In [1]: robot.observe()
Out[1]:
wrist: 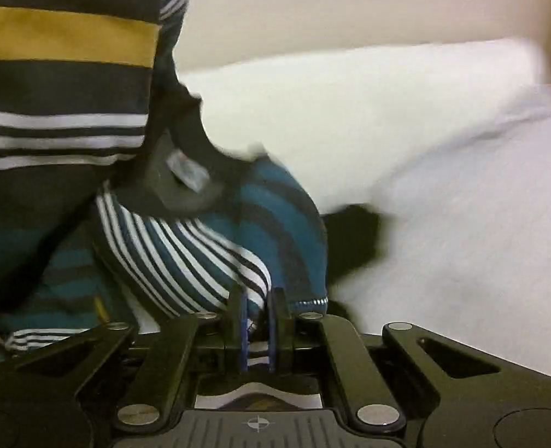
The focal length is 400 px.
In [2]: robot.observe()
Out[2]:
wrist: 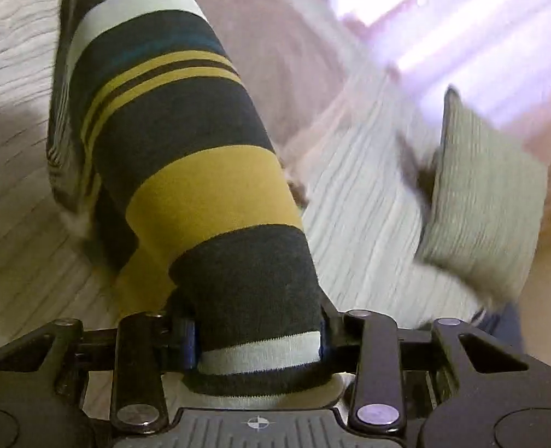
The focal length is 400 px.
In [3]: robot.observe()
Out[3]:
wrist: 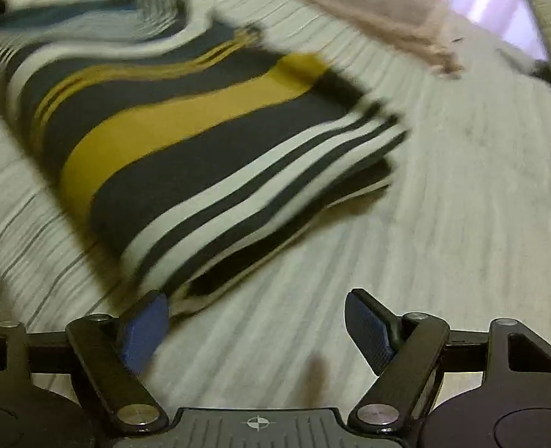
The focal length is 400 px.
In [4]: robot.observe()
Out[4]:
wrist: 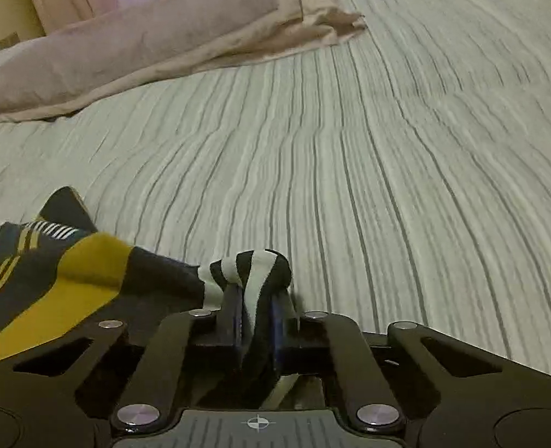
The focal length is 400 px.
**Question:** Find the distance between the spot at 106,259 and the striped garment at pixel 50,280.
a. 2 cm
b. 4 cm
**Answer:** b

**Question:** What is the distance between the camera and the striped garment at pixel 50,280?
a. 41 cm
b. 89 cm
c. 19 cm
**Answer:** c

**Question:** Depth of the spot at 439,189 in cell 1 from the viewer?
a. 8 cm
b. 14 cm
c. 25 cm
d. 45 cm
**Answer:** d

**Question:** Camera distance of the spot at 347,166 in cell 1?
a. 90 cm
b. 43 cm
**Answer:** b

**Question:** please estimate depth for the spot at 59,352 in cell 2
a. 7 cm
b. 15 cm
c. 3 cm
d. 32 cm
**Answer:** a

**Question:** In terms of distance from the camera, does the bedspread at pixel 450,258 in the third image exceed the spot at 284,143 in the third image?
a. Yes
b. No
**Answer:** a

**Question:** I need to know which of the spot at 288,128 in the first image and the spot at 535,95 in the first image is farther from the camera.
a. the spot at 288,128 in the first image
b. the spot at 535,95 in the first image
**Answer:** b

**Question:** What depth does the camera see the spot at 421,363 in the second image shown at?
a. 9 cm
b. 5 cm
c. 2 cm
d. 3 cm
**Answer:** a

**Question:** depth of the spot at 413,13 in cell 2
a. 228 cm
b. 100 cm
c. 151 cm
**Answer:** c

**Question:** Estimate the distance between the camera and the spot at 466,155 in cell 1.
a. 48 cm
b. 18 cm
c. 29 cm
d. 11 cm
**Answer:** a

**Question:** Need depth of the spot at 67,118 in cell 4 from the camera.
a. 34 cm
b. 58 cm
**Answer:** b

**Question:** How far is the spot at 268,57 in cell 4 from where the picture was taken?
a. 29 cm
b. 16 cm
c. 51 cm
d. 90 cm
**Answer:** c

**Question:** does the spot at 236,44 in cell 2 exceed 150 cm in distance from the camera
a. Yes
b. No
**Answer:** b

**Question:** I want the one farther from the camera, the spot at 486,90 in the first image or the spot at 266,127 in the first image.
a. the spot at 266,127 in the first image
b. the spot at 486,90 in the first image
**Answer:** b

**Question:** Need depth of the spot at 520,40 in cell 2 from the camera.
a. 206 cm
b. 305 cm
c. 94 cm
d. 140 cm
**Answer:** d

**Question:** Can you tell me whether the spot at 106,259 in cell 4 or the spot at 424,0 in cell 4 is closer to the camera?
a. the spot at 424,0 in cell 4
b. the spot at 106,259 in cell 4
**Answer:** b

